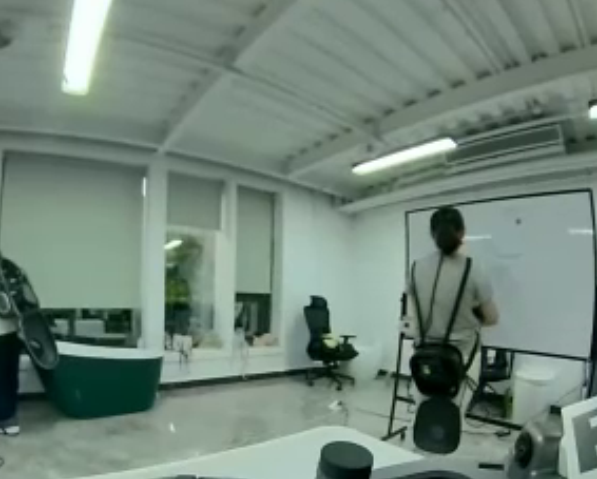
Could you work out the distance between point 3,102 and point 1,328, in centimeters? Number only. 216.9
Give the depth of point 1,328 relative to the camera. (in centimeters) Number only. 143.2
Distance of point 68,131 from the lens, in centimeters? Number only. 260.9
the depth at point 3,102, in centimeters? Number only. 212.5
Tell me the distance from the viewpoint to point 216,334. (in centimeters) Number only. 369.6
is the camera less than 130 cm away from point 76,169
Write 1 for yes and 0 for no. 0
